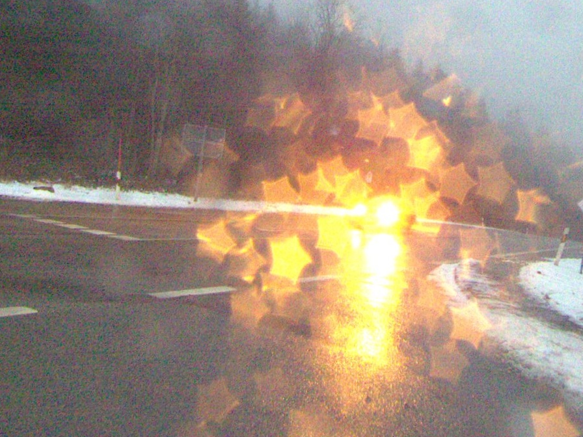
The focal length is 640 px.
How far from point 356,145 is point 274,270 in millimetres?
54242

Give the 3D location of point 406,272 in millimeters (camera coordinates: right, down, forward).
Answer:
(2352, 1056, 12951)

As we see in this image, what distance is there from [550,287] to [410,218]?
15.1m

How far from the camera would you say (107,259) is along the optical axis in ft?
32.1

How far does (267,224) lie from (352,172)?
3766 centimetres

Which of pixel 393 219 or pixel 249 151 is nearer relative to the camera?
pixel 393 219

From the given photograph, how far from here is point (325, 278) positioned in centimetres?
1074

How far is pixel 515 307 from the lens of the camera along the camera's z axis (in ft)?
31.1

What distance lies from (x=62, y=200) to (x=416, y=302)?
14119 millimetres

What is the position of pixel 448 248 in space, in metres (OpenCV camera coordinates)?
(5.31, 0.99, 21.25)

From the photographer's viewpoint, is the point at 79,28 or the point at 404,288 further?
the point at 79,28

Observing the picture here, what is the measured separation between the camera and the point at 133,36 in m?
31.3

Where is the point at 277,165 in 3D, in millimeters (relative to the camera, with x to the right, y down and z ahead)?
(-989, -3963, 49972)

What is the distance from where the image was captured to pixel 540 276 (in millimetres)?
13918

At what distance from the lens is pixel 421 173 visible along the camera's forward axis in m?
64.5

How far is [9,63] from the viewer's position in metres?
31.2

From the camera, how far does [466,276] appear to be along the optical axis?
41.9ft

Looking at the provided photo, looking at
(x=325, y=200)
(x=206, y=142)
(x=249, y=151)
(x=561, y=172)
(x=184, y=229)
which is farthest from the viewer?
(x=325, y=200)

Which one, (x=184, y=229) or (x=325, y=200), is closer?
(x=184, y=229)

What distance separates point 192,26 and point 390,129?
102 ft

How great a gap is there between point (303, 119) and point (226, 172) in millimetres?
13868

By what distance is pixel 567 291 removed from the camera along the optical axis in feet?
40.9

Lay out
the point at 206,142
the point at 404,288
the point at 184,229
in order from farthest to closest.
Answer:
1. the point at 206,142
2. the point at 184,229
3. the point at 404,288
